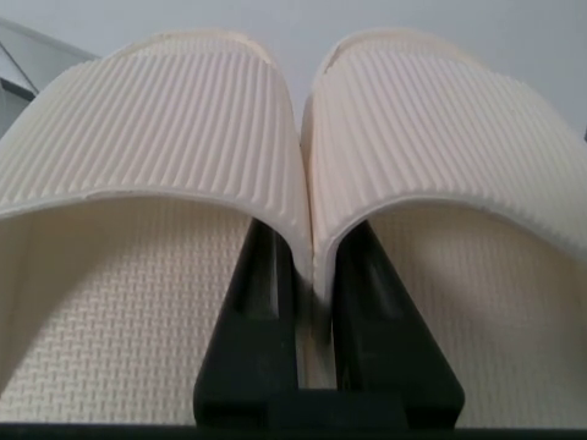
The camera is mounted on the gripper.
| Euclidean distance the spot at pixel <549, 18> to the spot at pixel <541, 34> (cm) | 1.5 |
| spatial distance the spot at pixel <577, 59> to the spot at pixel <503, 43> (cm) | 7.3 |
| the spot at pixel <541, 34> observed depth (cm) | 40.5 |
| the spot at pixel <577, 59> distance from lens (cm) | 40.3 |
